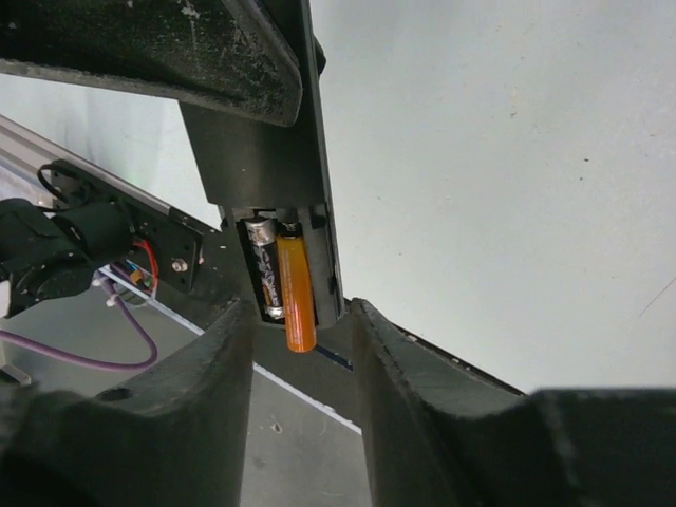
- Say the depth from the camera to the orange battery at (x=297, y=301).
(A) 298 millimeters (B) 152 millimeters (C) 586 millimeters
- B
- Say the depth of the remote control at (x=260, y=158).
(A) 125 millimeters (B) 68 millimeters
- A
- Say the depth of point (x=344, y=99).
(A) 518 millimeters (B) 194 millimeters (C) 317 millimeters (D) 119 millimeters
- C
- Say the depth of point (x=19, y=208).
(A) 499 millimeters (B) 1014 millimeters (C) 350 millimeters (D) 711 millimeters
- C
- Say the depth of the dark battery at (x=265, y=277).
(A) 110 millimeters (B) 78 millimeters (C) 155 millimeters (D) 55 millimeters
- C
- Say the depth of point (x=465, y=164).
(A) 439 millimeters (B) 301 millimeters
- B
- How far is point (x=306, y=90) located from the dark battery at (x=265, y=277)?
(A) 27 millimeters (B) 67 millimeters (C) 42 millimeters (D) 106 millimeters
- B
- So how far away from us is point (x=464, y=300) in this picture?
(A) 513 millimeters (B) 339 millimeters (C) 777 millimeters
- B
